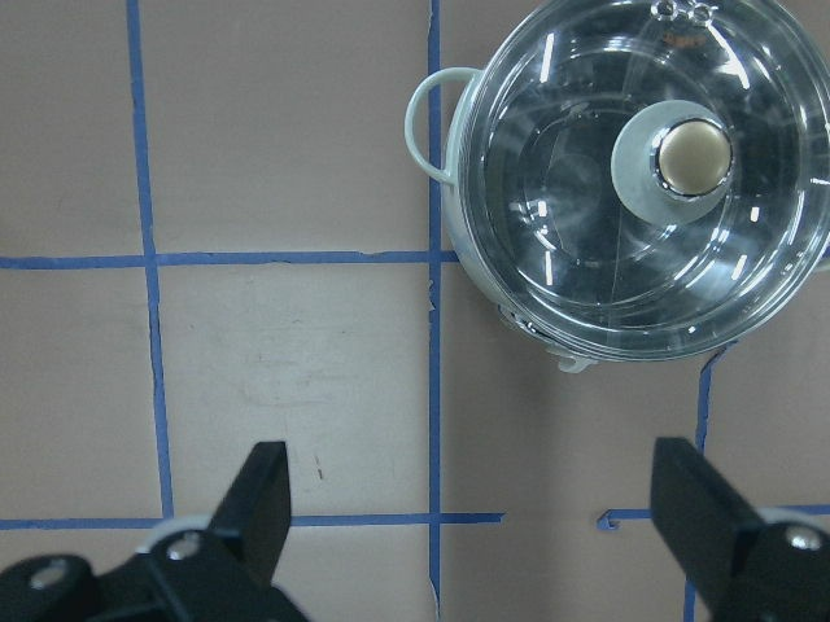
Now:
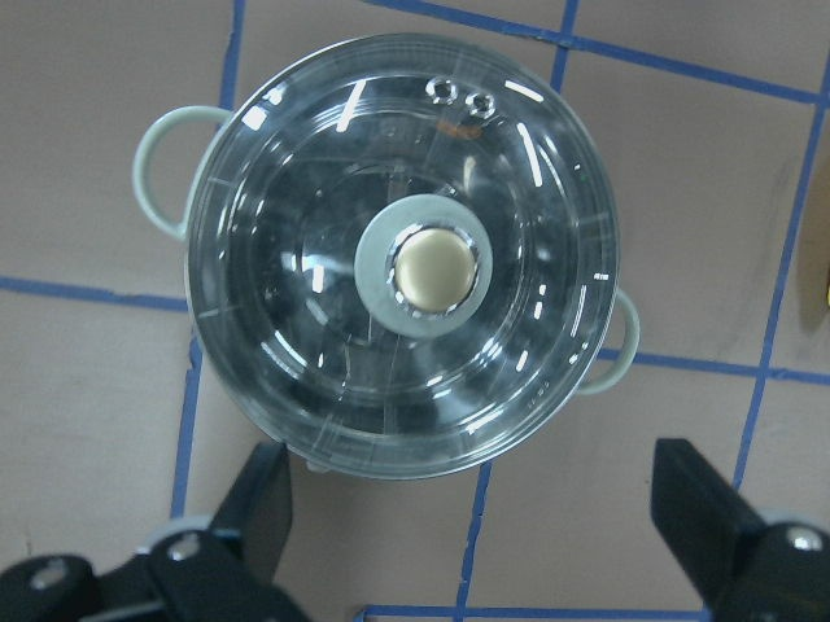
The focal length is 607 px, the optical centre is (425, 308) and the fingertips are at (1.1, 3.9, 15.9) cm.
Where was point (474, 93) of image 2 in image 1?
[693, 7]
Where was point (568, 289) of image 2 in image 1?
[791, 187]
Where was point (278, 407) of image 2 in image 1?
[549, 312]
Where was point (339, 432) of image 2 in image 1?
[600, 329]
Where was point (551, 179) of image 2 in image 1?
[764, 83]
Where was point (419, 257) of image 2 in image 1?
[683, 145]
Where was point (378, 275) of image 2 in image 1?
[634, 175]
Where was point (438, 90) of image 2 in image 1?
[661, 9]
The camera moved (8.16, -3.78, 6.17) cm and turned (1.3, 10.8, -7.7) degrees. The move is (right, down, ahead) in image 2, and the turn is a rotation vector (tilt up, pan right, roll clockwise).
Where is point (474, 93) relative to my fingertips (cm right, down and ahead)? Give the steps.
Match in image 1: (693, 7)
Lens distortion: small
Without the rotation = (693, 7) rotated by (-1.3, -10.8, 7.7) degrees = (597, 71)
Shift in x = 597 − 474 = 123 px
Pixels from centre = 597 − 425 = 172 px
Depth = (focal length × move right − pixels from centre × move ahead) ÷ shift = (607 × 8.16 − 172 × 6.17) ÷ 123 = (4953.12 − 1061.24) ÷ 123 = 3891.88 ÷ 123 = 31.6 cm
Right of the camera = (x − centre x) × depth ÷ focal length = (474 − 425) × 31.6 ÷ 607 = 2.6 cm
Down from the camera = (y − centre y) × depth ÷ focal length = (93 − 308) × 31.6 ÷ 607 = -11.2 cm
Offset = (right, down, depth) − fingertips = (2.6, -11.2, 31.6) − (1.1, 3.9, 15.9) = (1.5, -15.1, 15.7) cm
Between the fingers? no
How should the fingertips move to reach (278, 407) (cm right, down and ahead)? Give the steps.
Match in image 1: (549, 312)
Lens distortion: small
Without the rotation = (549, 312) rotated by (-1.3, -10.8, 7.7) degrees = (431, 334)
Shift in x = 431 − 278 = 153 px
Pixels from centre = 431 − 425 = 6 px
Depth = (focal length × move right − pixels from centre × move ahead) ÷ shift = (607 × 8.16 − 6 × 6.17) ÷ 153 = (4953.12 − 37.02) ÷ 153 = 4916.1 ÷ 153 = 32.1 cm
Right of the camera = (x − centre x) × depth ÷ focal length = (278 − 425) × 32.1 ÷ 607 = -7.8 cm
Down from the camera = (y − centre y) × depth ÷ focal length = (407 − 308) × 32.1 ÷ 607 = 5.2 cm
Offset = (right, down, depth) − fingertips = (-7.8, 5.2, 32.1) − (1.1, 3.9, 15.9) = (-8.9, 1.3, 16.2) cm
Between the fingers? no
